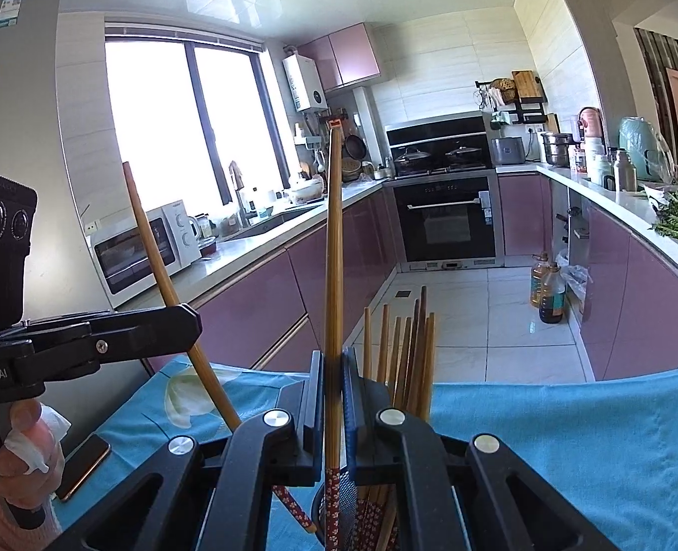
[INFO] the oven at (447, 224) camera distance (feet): 7.3
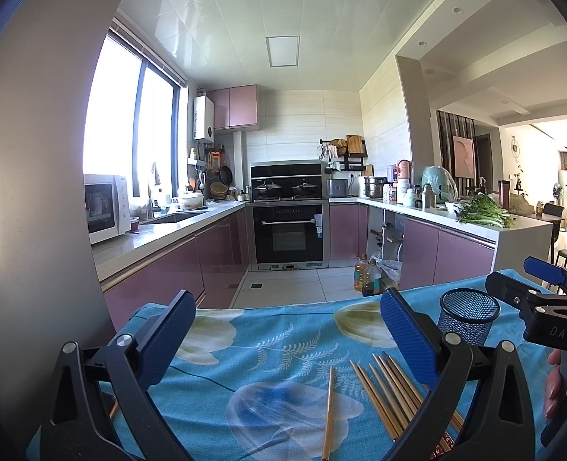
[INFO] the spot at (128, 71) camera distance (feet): 3.7
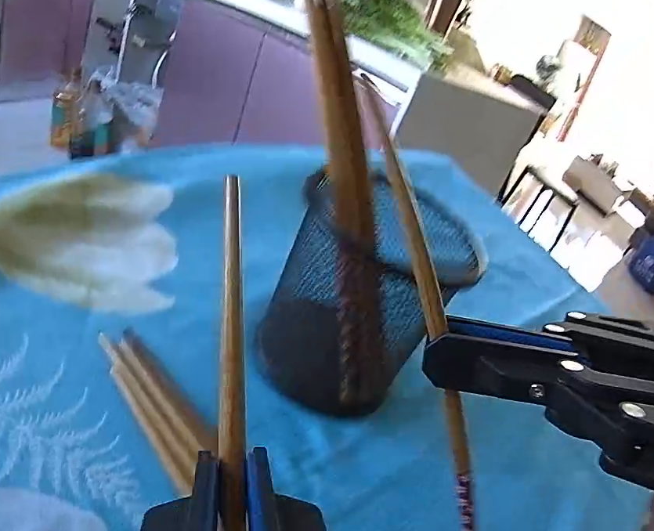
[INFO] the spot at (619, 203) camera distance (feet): 14.0
